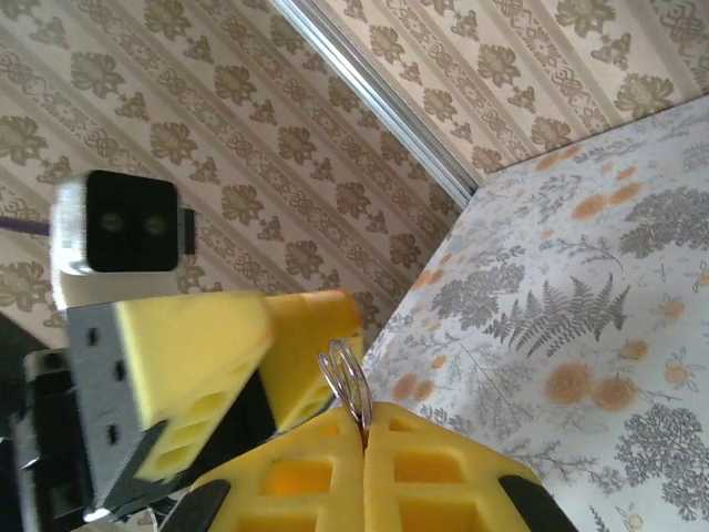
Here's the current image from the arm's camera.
Q: Of the spot at pixel (356, 113) and the spot at pixel (646, 26), which lies nearer to the camera?
A: the spot at pixel (646, 26)
B: the spot at pixel (356, 113)
A: A
Q: So is the spot at pixel (604, 330) further from the camera than 20 cm, would you say?
A: Yes
B: No
A: A
Q: Which has the lower depth value, the spot at pixel (661, 82) or the spot at pixel (676, 165)?
A: the spot at pixel (676, 165)
B: the spot at pixel (661, 82)
A: A
Q: depth from camera for the spot at pixel (330, 330)
A: 15.1 cm
B: 8.7 cm
C: 26.1 cm
D: 45.0 cm
A: A
Q: Please tell me the depth of the spot at pixel (531, 284) as seen from the camera.
A: 104.1 cm
B: 48.5 cm
A: B
